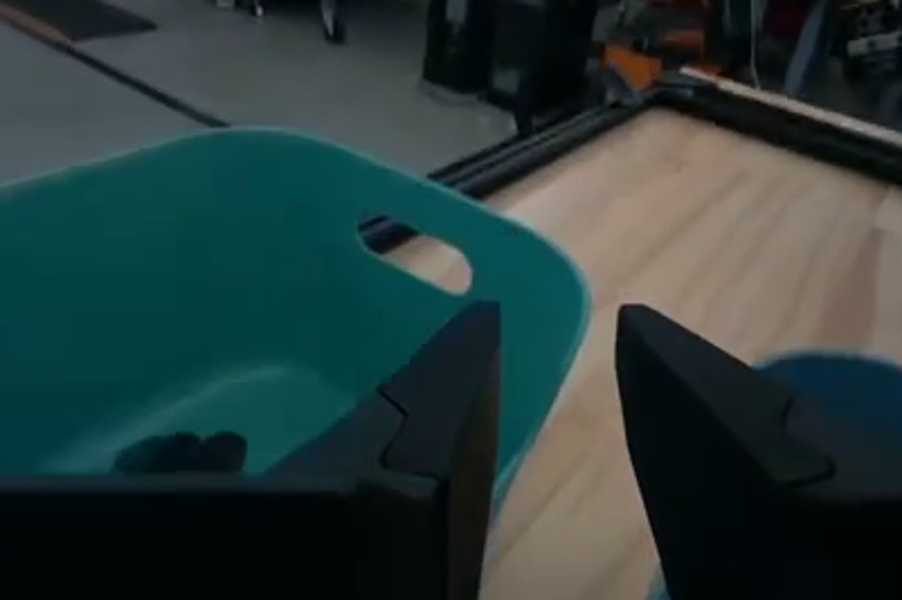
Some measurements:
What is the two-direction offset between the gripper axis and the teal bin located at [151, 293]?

15.5 cm left; 7.5 cm down.

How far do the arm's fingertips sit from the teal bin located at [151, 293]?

24.3 cm.

